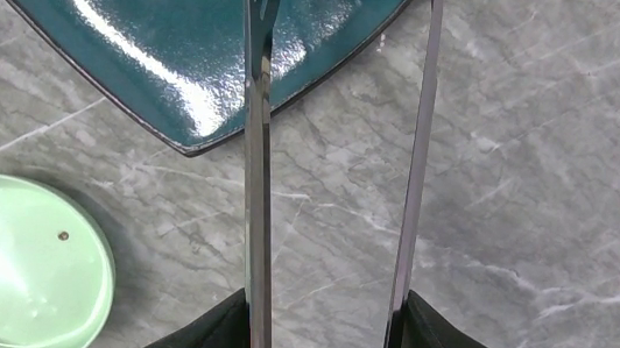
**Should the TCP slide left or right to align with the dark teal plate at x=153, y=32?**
left

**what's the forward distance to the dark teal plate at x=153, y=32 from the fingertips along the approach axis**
approx. 11.7 cm

